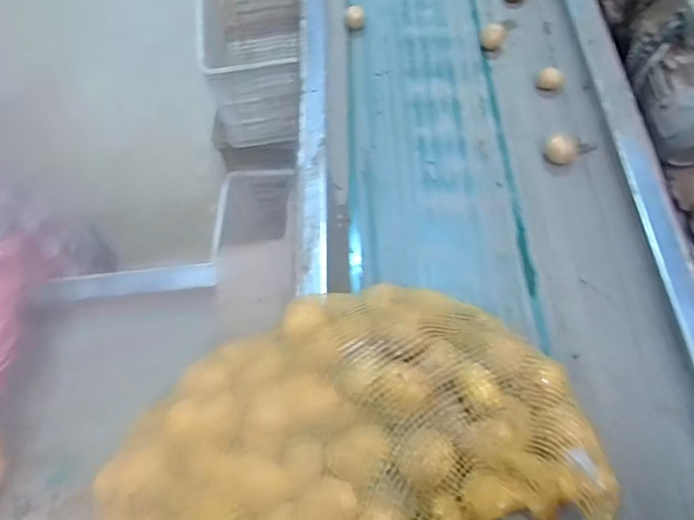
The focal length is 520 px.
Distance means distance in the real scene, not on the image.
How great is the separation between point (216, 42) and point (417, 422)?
1.467 meters

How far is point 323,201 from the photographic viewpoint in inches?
28.15

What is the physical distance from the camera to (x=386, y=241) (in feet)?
2.393

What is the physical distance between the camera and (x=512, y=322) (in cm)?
67.5

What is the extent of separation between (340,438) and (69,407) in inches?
21.67

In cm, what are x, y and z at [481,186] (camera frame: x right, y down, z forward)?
(20.0, -11.0, 77.1)

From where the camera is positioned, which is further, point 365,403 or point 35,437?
point 35,437

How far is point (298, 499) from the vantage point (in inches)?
19.38

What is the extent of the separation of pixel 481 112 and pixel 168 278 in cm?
57.3

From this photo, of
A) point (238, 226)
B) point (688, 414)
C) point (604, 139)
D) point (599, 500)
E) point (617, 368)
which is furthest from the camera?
point (238, 226)

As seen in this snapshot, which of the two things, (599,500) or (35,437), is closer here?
(599,500)

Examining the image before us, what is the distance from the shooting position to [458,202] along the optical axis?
758 millimetres

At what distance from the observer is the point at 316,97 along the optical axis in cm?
79.6

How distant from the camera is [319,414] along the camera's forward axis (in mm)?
500

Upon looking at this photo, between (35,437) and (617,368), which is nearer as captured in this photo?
(617,368)

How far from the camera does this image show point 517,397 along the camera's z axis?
494mm

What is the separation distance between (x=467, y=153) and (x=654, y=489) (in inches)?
19.57

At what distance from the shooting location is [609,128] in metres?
0.745

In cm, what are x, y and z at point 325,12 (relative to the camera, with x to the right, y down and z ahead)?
(-3.7, -42.9, 90.1)

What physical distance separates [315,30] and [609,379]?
2.268 ft

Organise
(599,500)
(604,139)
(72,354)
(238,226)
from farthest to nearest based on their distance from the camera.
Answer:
(238,226)
(72,354)
(604,139)
(599,500)

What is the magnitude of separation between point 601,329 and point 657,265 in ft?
0.339

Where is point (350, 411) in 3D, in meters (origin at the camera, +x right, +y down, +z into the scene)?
(0.003, 0.143, 0.489)
